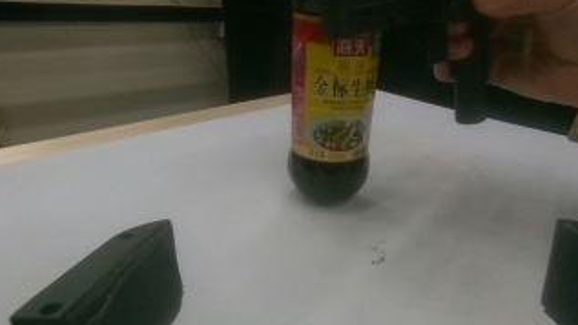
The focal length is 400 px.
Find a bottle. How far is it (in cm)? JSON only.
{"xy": [336, 62], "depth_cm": 25.4}
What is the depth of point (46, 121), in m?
1.326
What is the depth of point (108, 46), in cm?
140.9
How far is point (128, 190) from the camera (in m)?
0.316
